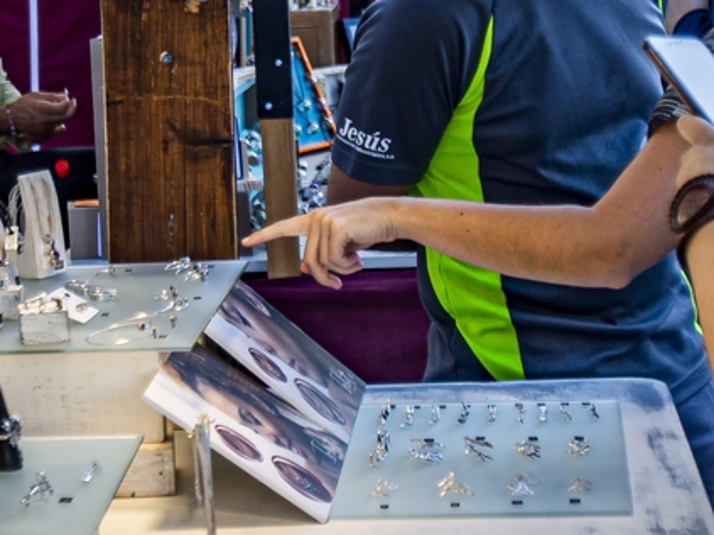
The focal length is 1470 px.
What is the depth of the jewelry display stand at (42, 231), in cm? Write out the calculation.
Edges: (30, 172), (45, 278)
Real size ≈ 16.0 cm
Apparent size = √((45 − 30)² + (278 − 172)²) = 107 px
Distance from the camera = focal length × real size / apparent size = 1470 × 16.0 / 107 = 219.8 cm
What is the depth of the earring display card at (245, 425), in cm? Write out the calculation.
Edges: (160, 367), (336, 485)
Real size ≈ 28.2 cm
Apparent size = √((336 − 160)² + (485 − 367)²) = 212 px
Distance from the camera = focal length × real size / apparent size = 1470 × 28.2 / 212 = 195.5 cm
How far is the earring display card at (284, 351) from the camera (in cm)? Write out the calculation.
Edges: (220, 305), (355, 417)
Real size ≈ 27.1 cm
Apparent size = √((355 − 220)² + (417 − 305)²) = 175 px
Distance from the camera = focal length × real size / apparent size = 1470 × 27.1 / 175 = 227.6 cm
